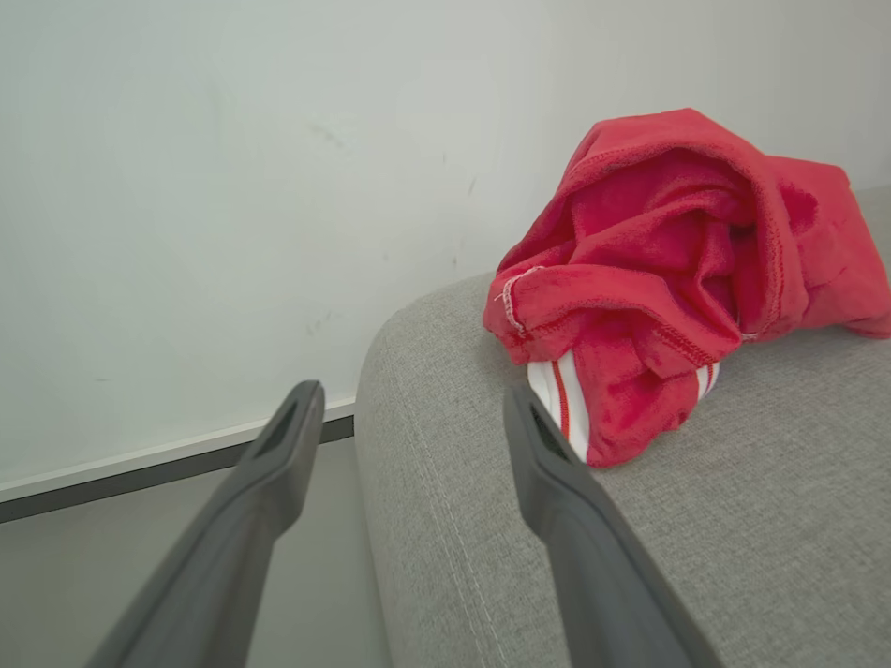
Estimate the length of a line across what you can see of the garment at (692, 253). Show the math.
Real size ~ 17.6 cm
Edge pixels: (503, 344), (847, 180)
Apparent size = sqrt((847 - 503)**2 + (344 - 180)**2) = 381 px
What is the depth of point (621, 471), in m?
0.187
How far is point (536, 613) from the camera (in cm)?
16.3
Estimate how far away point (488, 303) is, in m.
0.231
